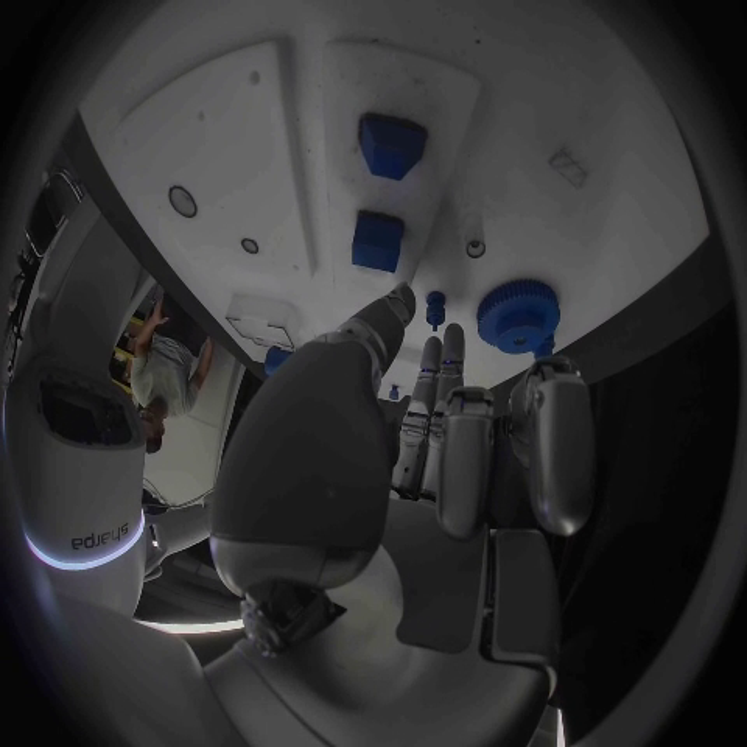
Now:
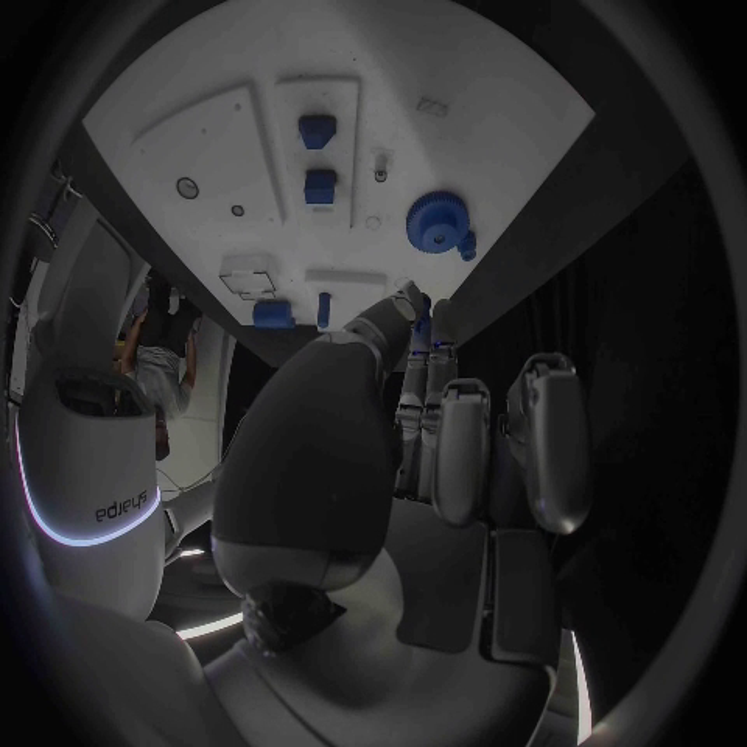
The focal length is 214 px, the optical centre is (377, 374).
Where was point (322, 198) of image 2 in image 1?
[381, 261]
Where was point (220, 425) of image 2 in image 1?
[223, 434]
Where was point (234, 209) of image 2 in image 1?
[245, 243]
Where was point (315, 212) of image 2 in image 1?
[360, 272]
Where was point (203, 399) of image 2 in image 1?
[209, 404]
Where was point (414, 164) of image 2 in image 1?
[518, 239]
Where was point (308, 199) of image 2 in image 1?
[358, 258]
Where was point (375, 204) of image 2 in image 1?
[447, 278]
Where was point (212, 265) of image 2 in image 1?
[219, 300]
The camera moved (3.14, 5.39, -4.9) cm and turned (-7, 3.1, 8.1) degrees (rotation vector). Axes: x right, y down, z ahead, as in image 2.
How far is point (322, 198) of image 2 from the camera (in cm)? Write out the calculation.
Match in image 1: (381, 261)
Lens distortion: too large to triangulate
Depth ≈ 13.7 cm
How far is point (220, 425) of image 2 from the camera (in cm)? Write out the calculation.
Match in image 1: (223, 434)
Lens distortion: too large to triangulate
Depth ≈ 148.5 cm
